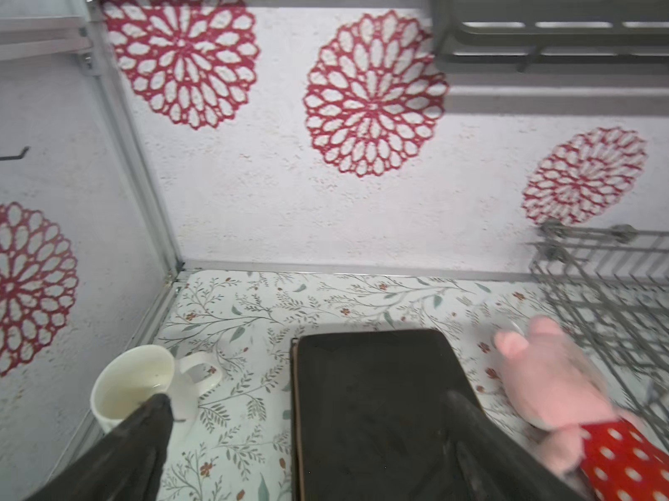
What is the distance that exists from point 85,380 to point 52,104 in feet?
1.138

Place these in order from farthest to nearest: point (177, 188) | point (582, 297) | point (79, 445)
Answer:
point (582, 297) → point (177, 188) → point (79, 445)

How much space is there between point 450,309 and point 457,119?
0.288 metres

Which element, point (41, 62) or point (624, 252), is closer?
point (41, 62)

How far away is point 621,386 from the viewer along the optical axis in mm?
418

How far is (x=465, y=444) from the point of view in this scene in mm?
82

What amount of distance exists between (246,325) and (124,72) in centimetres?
39.7

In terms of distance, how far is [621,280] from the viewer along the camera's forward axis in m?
0.575

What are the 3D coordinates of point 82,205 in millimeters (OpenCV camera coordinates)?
(-350, -59, 357)

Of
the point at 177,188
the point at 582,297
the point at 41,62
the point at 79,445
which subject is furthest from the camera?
the point at 582,297

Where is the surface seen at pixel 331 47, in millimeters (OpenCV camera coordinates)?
(-6, -257, 377)

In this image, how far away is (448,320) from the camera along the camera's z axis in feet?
1.589

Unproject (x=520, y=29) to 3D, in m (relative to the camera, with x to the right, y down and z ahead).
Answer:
(0.174, -0.195, 0.280)

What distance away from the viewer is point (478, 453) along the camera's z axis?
0.077 meters

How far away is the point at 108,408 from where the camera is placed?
10.77 inches

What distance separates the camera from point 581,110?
44.6 cm

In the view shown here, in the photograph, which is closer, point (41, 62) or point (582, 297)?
point (41, 62)

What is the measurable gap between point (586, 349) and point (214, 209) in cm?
64.1

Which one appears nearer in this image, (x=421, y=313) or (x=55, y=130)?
(x=55, y=130)

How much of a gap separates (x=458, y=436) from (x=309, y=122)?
0.426m

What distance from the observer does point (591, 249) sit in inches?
22.27

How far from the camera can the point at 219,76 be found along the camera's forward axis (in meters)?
0.387

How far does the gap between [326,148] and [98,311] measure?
0.421 metres
